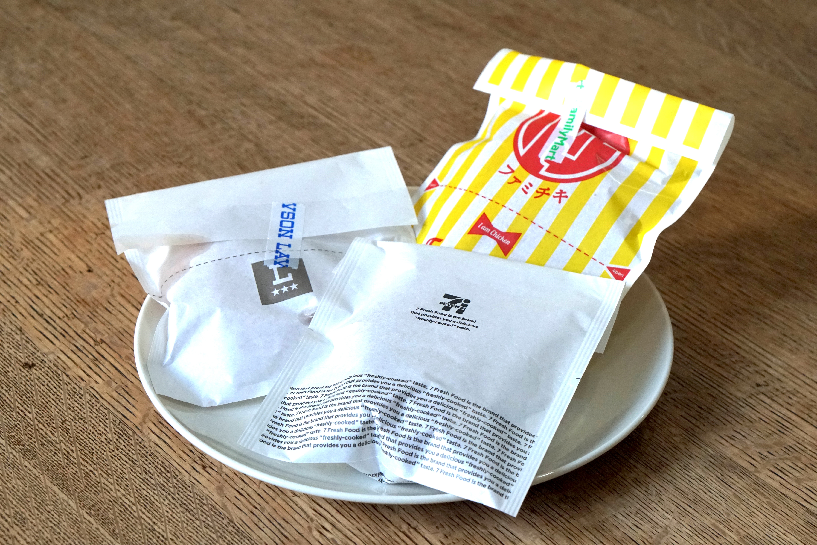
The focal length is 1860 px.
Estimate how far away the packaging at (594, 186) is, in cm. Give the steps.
Opposite edges: (474, 83), (715, 162)
Actual size ≈ 12.7 cm
Apparent size = √((715 - 474)² + (162 - 83)²) = 254 px
Depth = focal length × actual size / apparent size = 1860 × 12.7 / 254 = 93.0 cm
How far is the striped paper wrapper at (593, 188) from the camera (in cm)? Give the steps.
Opposite edges: (474, 85), (714, 165)
Actual size ≈ 12.7 cm
Apparent size = √((714 - 474)² + (165 - 85)²) = 253 px
Depth = focal length × actual size / apparent size = 1860 × 12.7 / 253 = 93.4 cm
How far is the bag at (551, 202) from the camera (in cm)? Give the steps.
Opposite edges: (476, 81), (717, 162)
Actual size ≈ 12.7 cm
Apparent size = √((717 - 476)² + (162 - 81)²) = 254 px
Depth = focal length × actual size / apparent size = 1860 × 12.7 / 254 = 93.0 cm
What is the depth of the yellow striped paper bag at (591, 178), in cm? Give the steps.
Opposite edges: (474, 83), (716, 163)
Actual size ≈ 12.8 cm
Apparent size = √((716 - 474)² + (163 - 83)²) = 255 px
Depth = focal length × actual size / apparent size = 1860 × 12.8 / 255 = 93.4 cm
